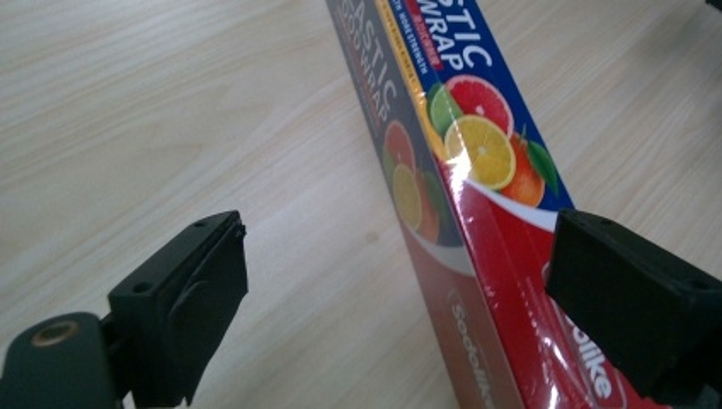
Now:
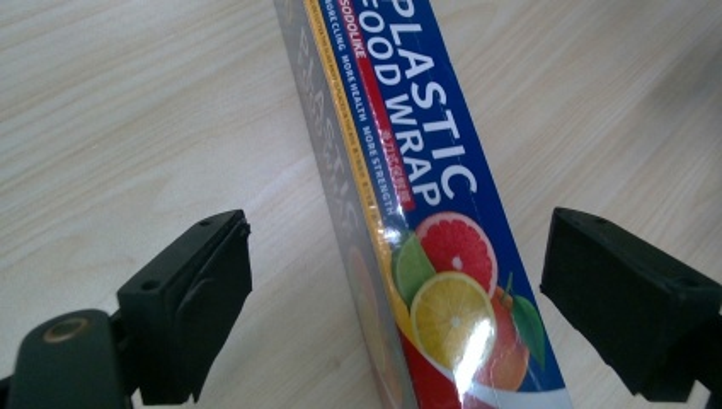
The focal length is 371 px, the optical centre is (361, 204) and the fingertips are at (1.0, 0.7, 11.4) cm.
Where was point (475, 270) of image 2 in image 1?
[495, 117]
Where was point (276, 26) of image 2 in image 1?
out of view
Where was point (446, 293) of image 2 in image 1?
[473, 129]
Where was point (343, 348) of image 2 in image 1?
[380, 225]
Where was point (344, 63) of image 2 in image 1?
out of view
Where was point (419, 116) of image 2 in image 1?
[443, 10]
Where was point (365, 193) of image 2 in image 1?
[403, 59]
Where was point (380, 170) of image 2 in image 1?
[415, 42]
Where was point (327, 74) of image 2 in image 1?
out of view
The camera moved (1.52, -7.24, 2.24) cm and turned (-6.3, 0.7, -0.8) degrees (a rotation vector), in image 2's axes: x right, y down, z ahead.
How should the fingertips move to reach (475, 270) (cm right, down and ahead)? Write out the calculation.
Match in image 1: (495, 117)
Lens distortion: small
With the camera's turn undone = (495, 117) rotated by (6.3, -0.7, 0.8) degrees = (496, 75)
Disparity in y = 75 - 270 = -195 px
Pixels from centre = 75 - 204 = -129 px
Depth = (focal length × move down - pixels from centre × move ahead) / disparity = (371 × (-7.24) - (-129) × 2.24) / (-195) = (-2686.04 - (-288.96)) / (-195) = -2397.08 / (-195) = 12.3 cm
Right of the camera = (x - centre x) × depth / focal length = (475 - 361) × 12.3 / 371 = 3.8 cm
Down from the camera = (y - centre y) × depth / focal length = (270 - 204) × 12.3 / 371 = 2.2 cm
From the fingertips = (right, down, depth) - fingertips = (3.8, 2.2, 12.3) - (1.0, 0.7, 11.4) = (2.8, 1.5, 0.9) cm
Between the fingers? maybe
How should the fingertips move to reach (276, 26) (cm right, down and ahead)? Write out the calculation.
Match in image 1: out of view, so can't triangulate
Depth by eye ≈ 19.0 cm
Right of the camera = (x - centre x) × depth / focal length = (276 - 361) × 19.0 / 371 = -4.4 cm
Down from the camera = (y - centre y) × depth / focal length = (26 - 204) × 19.0 / 371 = -9.1 cm
From the fingertips = (right, down, depth) - fingertips = (-4.4, -9.1, 19.0) - (1.0, 0.7, 11.4) = (-5.4, -9.8, 7.6) cm
Between the fingers? no
